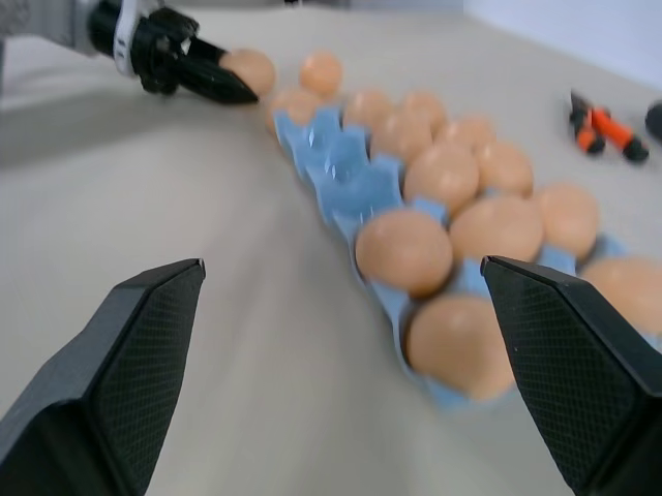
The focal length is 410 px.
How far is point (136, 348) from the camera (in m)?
0.066
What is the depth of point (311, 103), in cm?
31.9
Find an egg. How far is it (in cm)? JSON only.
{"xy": [403, 248], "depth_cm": 18.2}
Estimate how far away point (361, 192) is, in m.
0.247
